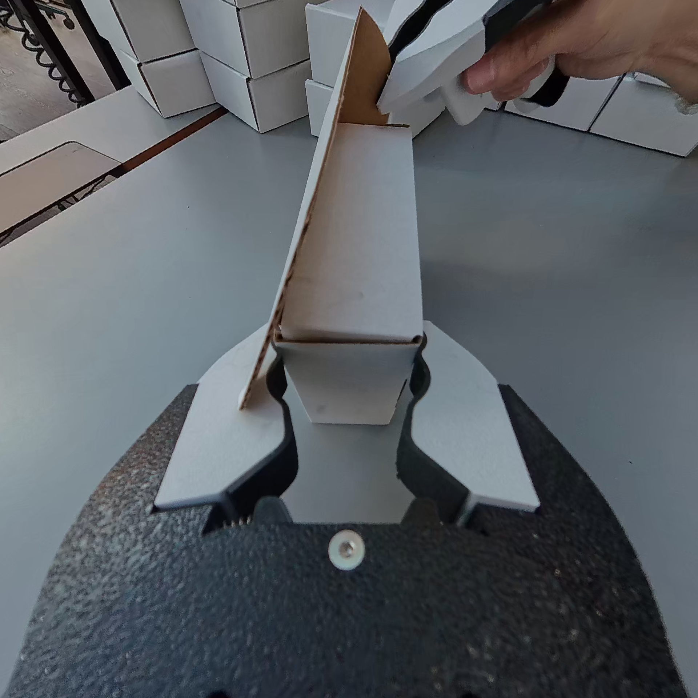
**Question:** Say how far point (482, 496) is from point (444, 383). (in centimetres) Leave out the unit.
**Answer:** 3.5

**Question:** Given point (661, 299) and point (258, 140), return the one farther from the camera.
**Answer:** point (258, 140)

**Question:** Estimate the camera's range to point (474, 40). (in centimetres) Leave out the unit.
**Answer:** 13.8

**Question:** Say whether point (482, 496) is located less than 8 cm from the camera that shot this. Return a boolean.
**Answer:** true

